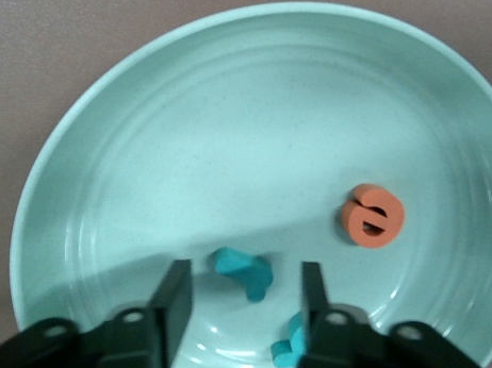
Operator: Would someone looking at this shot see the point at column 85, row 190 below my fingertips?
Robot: no
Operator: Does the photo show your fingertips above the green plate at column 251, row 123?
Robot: no
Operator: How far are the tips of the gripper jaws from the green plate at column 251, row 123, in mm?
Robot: 64 mm
